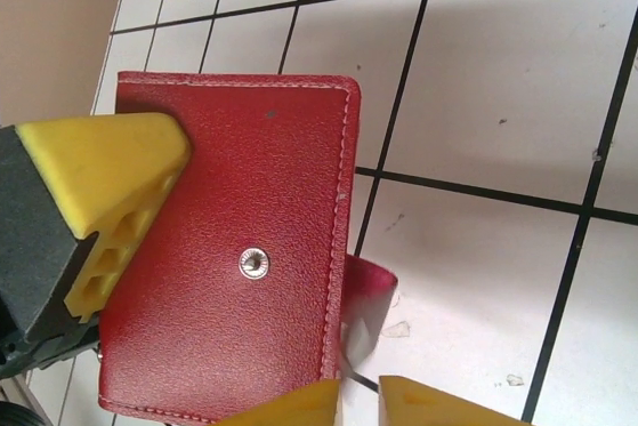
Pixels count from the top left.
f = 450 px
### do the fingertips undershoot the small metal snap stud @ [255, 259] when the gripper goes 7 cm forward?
No

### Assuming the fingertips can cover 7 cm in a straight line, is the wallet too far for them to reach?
No

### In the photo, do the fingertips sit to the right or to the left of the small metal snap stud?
Right

